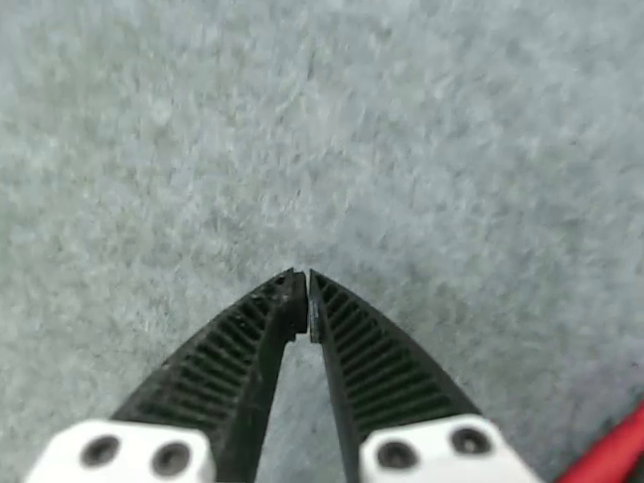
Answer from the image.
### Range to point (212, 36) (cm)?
18.1 centimetres

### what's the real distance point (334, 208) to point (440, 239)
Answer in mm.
46 millimetres

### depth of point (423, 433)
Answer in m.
0.076 metres

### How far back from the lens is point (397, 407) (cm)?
8.6 centimetres

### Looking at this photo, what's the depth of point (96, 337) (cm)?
16.3 centimetres

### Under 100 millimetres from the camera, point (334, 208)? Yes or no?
no

